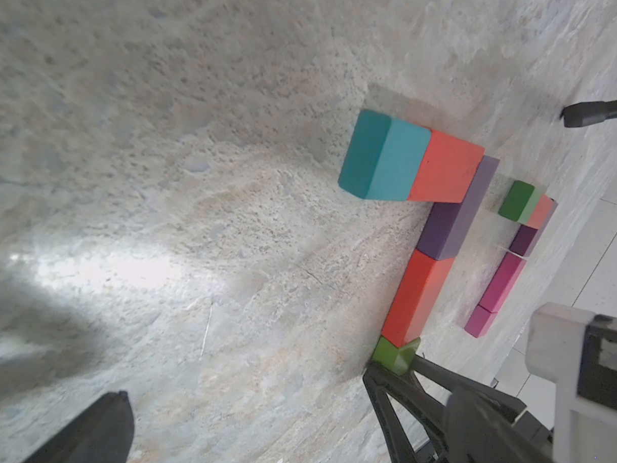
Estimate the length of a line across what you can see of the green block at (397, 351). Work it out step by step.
Physical span ≈ 2.6 cm
Edge pixels: (377, 343), (412, 358)
Span in pixels = √((412 − 377)² + (358 − 343)²) = 38 px
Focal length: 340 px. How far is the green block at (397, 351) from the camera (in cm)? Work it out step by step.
Distance = focal length × physical span / span in pixels = 340 × 2.6 / 38 = 23.3 cm
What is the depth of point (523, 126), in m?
0.237
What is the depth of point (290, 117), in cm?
10.7
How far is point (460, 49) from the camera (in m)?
0.151
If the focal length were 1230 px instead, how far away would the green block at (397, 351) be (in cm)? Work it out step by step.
Distance = focal length × physical span / span in pixels = 1230 × 2.6 / 38 = 84.2 cm
